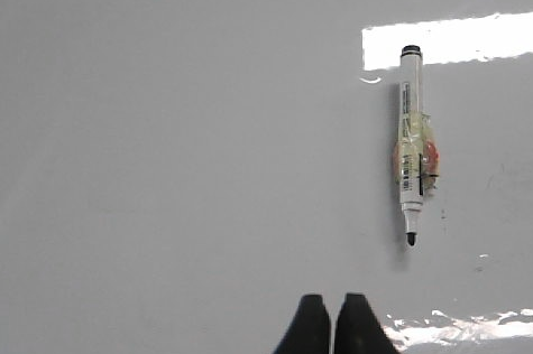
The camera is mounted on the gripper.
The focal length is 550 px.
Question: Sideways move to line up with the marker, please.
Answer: right: 2.2 in

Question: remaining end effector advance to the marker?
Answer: about 9.3 in

